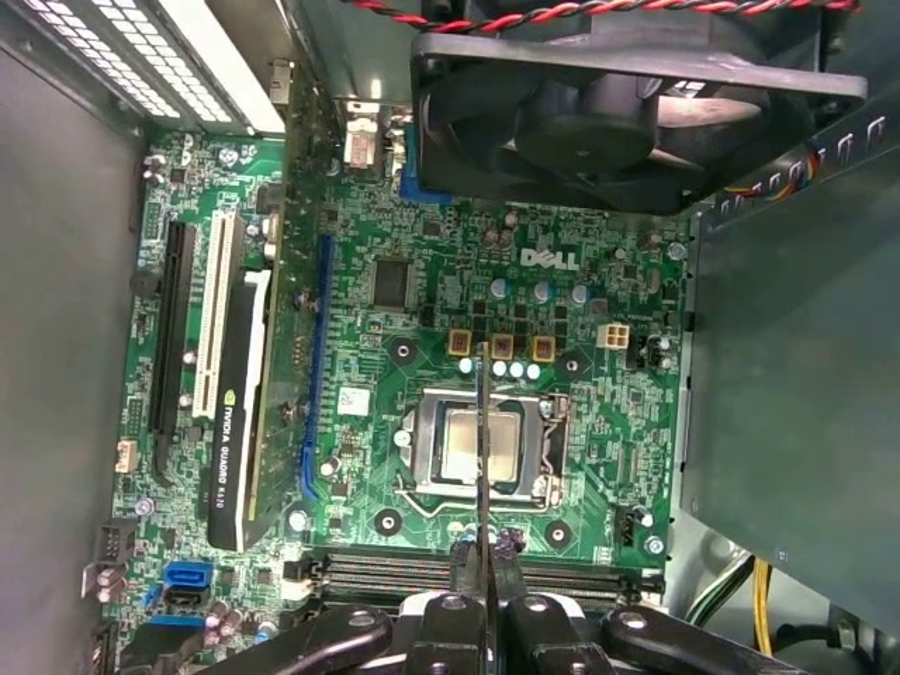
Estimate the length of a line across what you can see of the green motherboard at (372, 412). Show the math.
Actual size ≈ 24.3 cm
Opposite edges: (126, 392), (674, 437)
Size in the image = √((674 − 126)² + (437 − 392)²) = 550 px
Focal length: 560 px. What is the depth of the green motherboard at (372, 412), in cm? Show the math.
Distance from the camera = focal length × actual size ÷ size in the image = 560 × 24.3 ÷ 550 = 24.7 cm
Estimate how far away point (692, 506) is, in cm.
24.7
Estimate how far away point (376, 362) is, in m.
0.25
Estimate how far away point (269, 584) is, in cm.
24.0
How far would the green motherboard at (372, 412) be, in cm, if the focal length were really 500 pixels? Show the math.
Distance from the camera = focal length × actual size ÷ size in the image = 500 × 24.3 ÷ 550 = 22.1 cm
